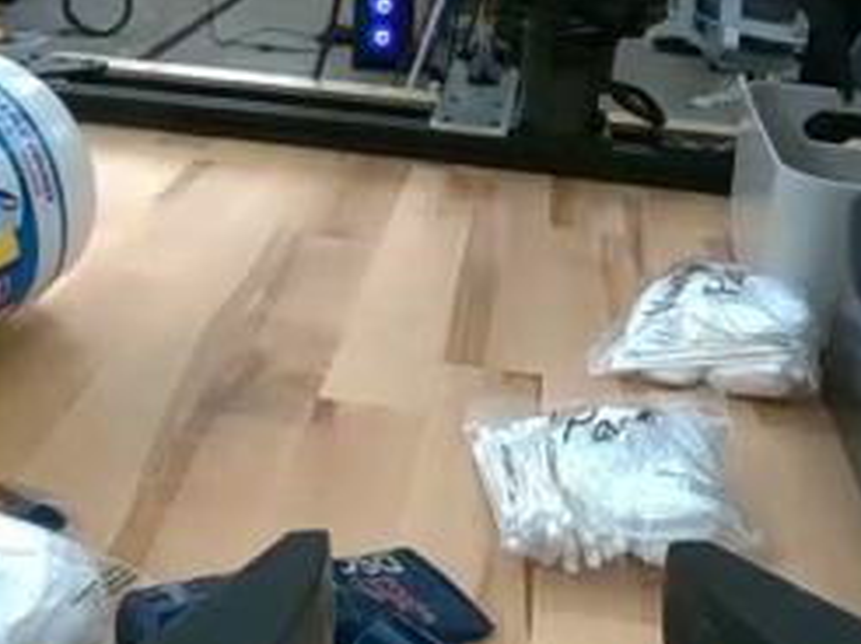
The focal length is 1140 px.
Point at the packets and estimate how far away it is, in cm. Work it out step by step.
Pixel: (600, 484)
Endpoints: (488, 501), (721, 472)
Size in the image = √((721 - 488)² + (501 - 472)²) = 235 px
Actual size ≈ 7.8 cm
Distance = focal length × actual size / size in the image = 1140 × 7.8 / 235 = 37.8 cm
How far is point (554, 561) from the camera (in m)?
0.367
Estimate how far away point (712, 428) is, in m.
0.404
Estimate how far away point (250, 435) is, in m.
0.420
